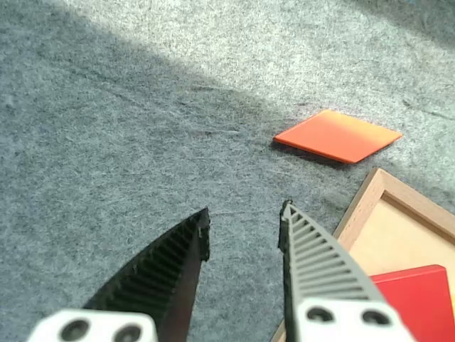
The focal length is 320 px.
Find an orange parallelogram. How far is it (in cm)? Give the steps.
Position in the image: (335, 135)
Edges: (331, 158), (344, 115)
Size in pixels = sqrt((344 - 331)^2 + (158 - 115)^2) = 45 px
True size: about 2.6 cm
Distance from the camera = focal length * true size / size in pixels = 320 * 2.6 / 45 = 18.5 cm
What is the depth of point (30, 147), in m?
0.178
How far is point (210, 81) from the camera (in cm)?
18.8
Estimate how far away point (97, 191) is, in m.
0.180
